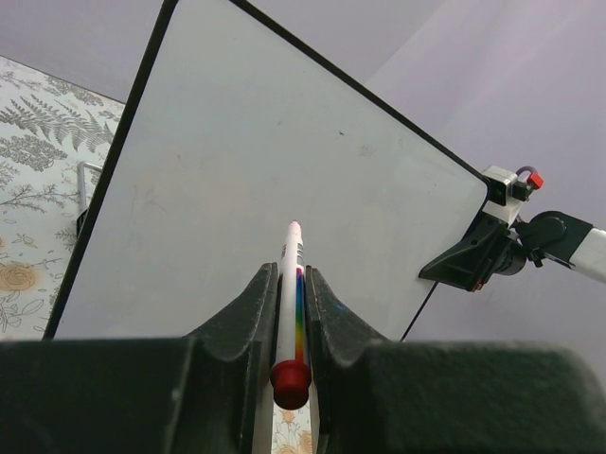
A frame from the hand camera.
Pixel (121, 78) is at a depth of 63 centimeters.
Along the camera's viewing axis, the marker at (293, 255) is 16 centimeters out.
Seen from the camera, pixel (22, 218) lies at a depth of 34 centimeters.
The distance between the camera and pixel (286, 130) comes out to 28 centimeters.
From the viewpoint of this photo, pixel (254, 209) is 29 centimeters away.
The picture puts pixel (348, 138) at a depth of 31 centimeters.
